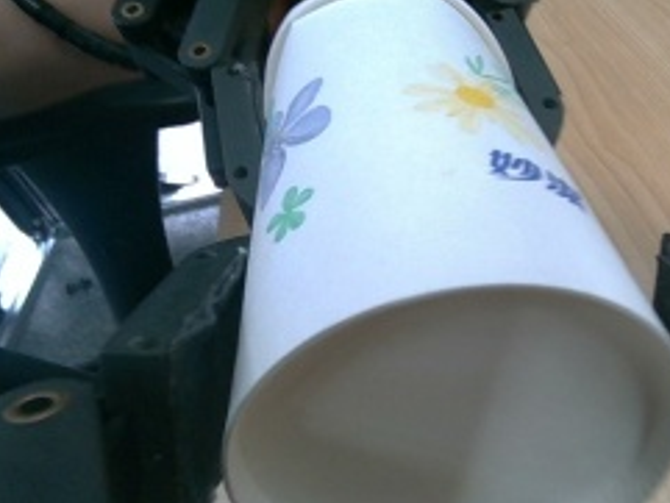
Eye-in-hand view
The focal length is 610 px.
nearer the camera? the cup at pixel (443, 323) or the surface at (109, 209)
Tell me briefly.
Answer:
It's the cup at pixel (443, 323).
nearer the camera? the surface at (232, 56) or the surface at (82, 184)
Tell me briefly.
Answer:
It's the surface at (232, 56).
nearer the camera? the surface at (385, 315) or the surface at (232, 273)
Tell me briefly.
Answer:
It's the surface at (385, 315).
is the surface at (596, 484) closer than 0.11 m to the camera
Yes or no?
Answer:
Yes.
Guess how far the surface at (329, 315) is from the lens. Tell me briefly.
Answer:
0.062 m.
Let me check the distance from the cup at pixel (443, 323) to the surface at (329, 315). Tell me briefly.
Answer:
Around 0.013 m.
